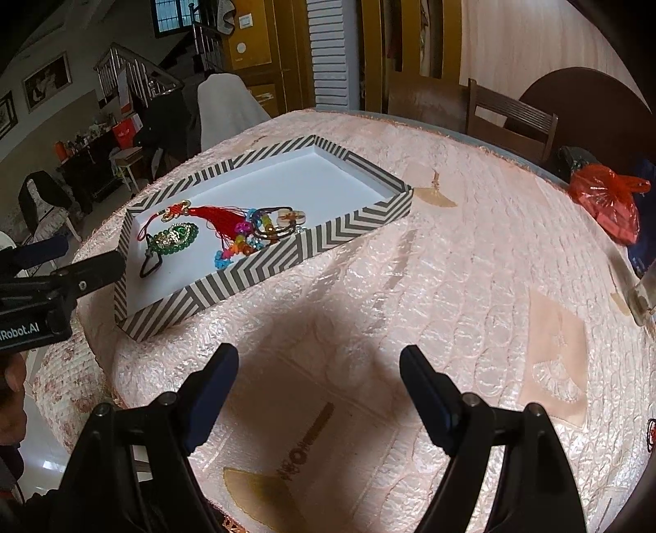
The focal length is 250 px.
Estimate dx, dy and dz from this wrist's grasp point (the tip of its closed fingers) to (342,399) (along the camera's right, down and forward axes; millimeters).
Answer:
(17, 47, 32)

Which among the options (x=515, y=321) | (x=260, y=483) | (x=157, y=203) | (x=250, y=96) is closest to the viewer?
(x=260, y=483)

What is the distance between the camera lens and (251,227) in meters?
0.278

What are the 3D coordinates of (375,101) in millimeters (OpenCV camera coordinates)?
(280, -845, 941)

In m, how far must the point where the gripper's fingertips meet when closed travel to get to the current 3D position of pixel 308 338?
0.066

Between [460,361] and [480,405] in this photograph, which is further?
[460,361]

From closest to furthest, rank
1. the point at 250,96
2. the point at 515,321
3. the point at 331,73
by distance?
the point at 515,321, the point at 250,96, the point at 331,73

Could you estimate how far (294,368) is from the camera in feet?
0.586

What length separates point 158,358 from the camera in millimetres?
185

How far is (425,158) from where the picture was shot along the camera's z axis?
1.281 ft

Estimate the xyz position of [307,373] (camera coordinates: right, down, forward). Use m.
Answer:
(-0.006, 0.068, 0.175)

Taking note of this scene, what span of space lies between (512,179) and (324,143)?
37.4 cm

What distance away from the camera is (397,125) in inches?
20.40

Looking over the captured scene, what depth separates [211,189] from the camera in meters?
0.355

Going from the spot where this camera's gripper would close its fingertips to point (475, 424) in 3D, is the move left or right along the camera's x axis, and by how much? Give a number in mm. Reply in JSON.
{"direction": "right", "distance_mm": 48}

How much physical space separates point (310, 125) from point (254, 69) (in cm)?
90.0

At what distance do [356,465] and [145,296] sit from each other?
258 millimetres

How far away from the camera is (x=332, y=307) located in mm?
211

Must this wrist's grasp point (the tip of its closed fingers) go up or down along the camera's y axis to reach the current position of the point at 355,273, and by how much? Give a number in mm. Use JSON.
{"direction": "up", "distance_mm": 43}

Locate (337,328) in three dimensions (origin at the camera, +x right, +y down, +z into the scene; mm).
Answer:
(17, 38, 198)

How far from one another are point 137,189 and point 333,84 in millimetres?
2279

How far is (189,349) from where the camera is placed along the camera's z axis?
19.1cm

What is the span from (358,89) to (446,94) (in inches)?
19.52

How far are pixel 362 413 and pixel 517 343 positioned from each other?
155 mm

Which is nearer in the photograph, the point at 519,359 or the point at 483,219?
the point at 519,359

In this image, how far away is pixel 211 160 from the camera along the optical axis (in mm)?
451
